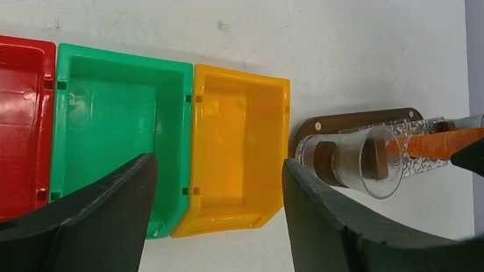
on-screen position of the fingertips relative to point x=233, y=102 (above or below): Below.
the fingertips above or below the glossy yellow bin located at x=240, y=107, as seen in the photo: Below.
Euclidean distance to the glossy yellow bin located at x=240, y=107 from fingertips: 0.30m.
